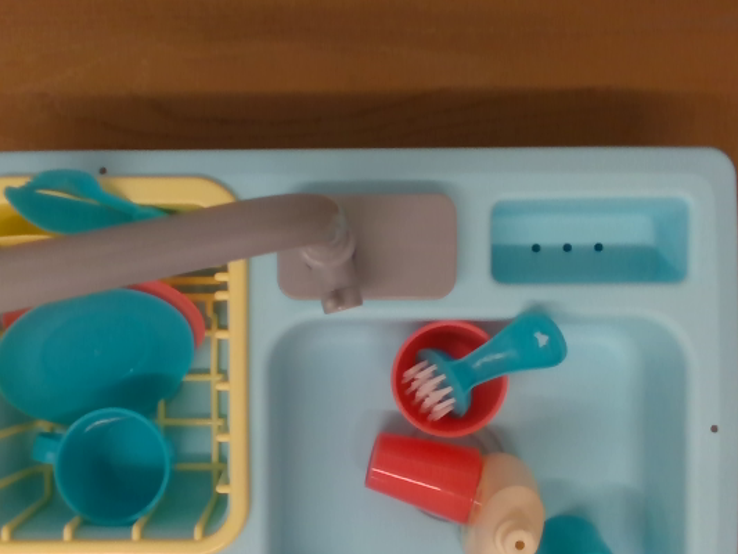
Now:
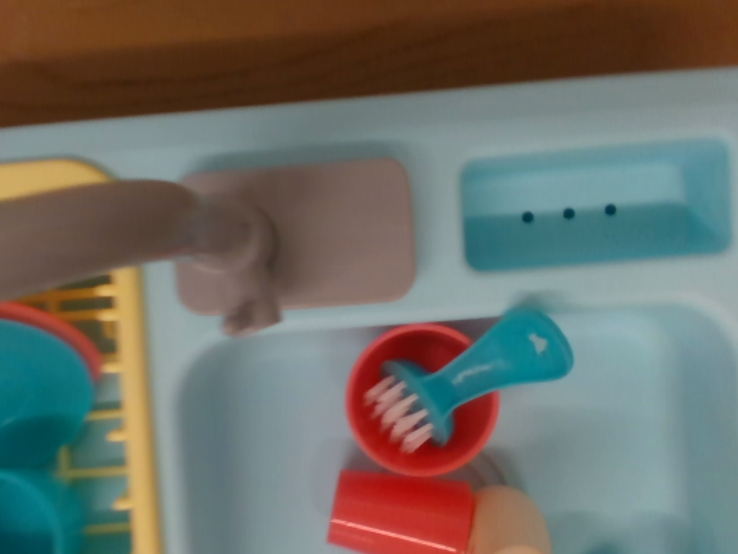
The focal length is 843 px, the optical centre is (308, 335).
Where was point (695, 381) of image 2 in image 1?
[655, 381]
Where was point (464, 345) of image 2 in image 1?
[483, 339]
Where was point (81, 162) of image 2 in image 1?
[210, 180]
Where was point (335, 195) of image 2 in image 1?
[402, 219]
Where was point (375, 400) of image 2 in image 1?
[413, 378]
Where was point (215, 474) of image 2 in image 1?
[282, 428]
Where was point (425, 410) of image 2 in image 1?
[450, 387]
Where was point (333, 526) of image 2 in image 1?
[371, 474]
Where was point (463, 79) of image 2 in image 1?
[490, 139]
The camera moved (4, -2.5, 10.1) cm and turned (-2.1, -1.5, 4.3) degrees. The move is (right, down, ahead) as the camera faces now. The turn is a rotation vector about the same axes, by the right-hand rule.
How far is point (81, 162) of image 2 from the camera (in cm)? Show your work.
In image 1: (210, 180)
Lens distortion: small
With the camera's turn undone = (210, 180) rotated by (2.1, 1.5, -4.3) degrees = (219, 155)
Disparity in x = 219 - 81 = 138 px
Pixels from centre = 219 - 308 = -89 px
Depth = (focal length · move right - pixels from centre · move ahead) / disparity = (843 · 4 - (-89) · 10.1) / 138 = (3372 - (-898.9)) / 138 = 4270.9 / 138 = 30.9 cm
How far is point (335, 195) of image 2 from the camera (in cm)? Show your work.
In image 1: (402, 219)
Lens distortion: small
With the camera's turn undone = (402, 219) rotated by (2.1, 1.5, -4.3) degrees = (415, 179)
Disparity in x = 415 - 335 = 80 px
Pixels from centre = 415 - 308 = 107 px
Depth = (focal length · move right - pixels from centre · move ahead) / disparity = (843 · 4 - 107 · 10.1) / 80 = (3372 - 1080.7) / 80 = 2291.3 / 80 = 28.6 cm
